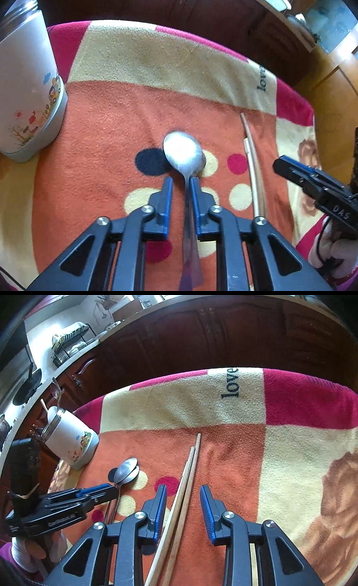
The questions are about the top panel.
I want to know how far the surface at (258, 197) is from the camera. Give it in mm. The surface at (258, 197) sits about 157 mm away.
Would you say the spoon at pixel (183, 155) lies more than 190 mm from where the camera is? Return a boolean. False
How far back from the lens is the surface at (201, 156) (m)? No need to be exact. That's 0.14 m.
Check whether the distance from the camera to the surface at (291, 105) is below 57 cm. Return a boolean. True
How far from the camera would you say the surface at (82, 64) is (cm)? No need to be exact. The depth is 13 cm.
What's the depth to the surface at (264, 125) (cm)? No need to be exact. It's roughly 22 cm from the lens.
